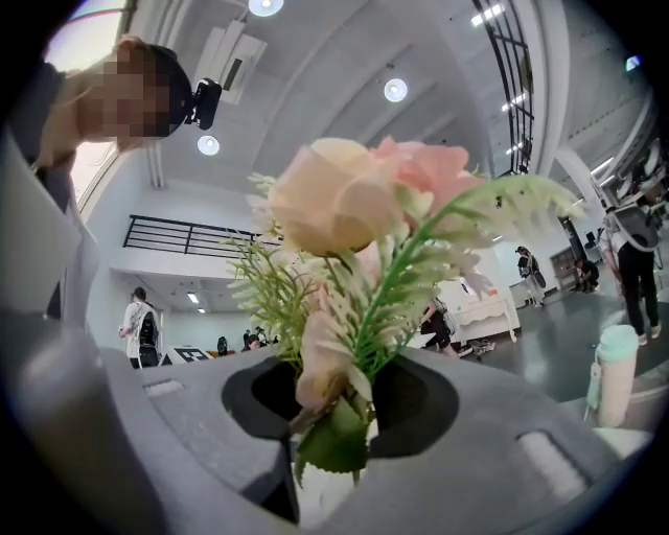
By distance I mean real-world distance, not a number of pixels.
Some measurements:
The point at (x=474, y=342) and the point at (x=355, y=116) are six hundred fifty-one centimetres apart.
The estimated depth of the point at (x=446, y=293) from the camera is three hundred three centimetres.
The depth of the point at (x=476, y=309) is two hundred thirty-six centimetres.
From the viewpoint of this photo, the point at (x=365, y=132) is four hundred thirty-one centimetres away.
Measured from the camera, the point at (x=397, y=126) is four hundred nine centimetres away.
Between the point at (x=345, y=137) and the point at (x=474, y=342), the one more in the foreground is the point at (x=474, y=342).
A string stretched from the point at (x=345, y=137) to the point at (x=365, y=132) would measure sixty-nine centimetres.
